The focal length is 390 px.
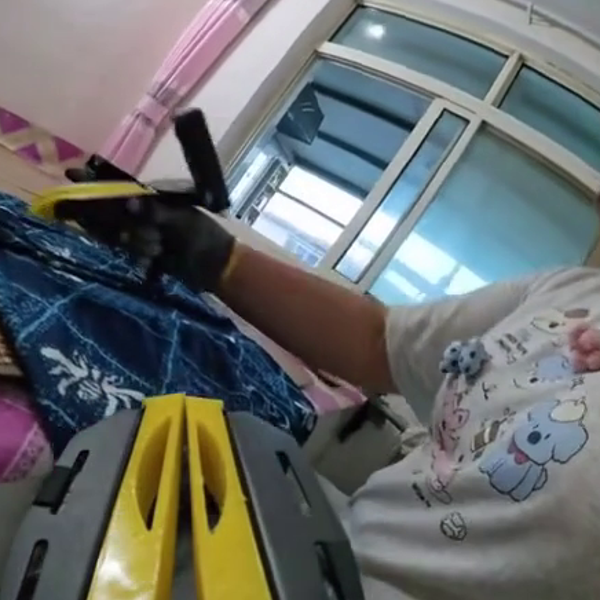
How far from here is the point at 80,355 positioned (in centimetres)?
29.5

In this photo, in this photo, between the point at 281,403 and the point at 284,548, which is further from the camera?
the point at 281,403

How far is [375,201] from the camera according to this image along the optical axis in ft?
6.937

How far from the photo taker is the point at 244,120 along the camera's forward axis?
7.846ft

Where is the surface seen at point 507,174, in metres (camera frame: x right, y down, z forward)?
(1.156, -0.722, 2.024)

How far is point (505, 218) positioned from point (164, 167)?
2.020 meters

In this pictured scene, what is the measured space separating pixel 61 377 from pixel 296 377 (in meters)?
0.737

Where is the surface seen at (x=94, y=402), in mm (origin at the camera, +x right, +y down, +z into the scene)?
(-153, 73, 253)

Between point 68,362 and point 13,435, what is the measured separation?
99 millimetres

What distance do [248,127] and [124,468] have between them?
8.710ft

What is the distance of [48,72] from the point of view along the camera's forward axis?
6.418 feet

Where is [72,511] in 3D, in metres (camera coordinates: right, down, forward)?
(-0.046, 0.043, 0.062)

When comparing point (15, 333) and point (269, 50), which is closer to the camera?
point (15, 333)

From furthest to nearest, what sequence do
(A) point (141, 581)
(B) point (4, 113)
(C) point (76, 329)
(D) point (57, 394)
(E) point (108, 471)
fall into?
(B) point (4, 113), (C) point (76, 329), (D) point (57, 394), (E) point (108, 471), (A) point (141, 581)

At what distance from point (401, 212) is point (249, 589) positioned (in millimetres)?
2181

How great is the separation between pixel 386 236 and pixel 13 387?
2.044m

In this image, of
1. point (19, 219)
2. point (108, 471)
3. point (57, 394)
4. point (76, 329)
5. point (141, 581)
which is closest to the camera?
point (141, 581)

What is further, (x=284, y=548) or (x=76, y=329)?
(x=76, y=329)

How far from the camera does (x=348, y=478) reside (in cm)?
163.5

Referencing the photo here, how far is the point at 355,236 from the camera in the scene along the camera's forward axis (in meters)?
2.111

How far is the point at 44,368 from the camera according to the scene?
23.6cm

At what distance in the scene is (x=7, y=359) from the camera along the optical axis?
226mm

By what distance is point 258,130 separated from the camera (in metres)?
2.510
